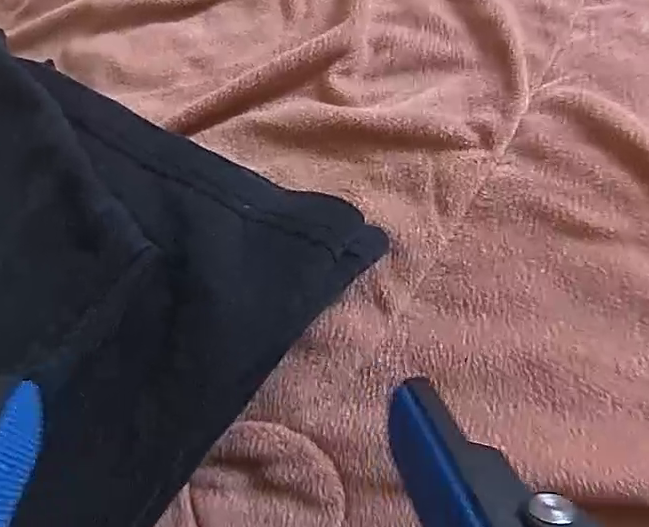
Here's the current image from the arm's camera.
Q1. What is the range offset of the rumpled rust-brown fleece blanket at 572,5 behind pixel 91,413 in centimetres?
A1. 3

Q2. How much extra depth does pixel 259,49 have over the garment at 22,285 in centimetres?
A2. 4

Q3. At what distance from the camera does pixel 496,135 appear in centimetres?
A3. 22

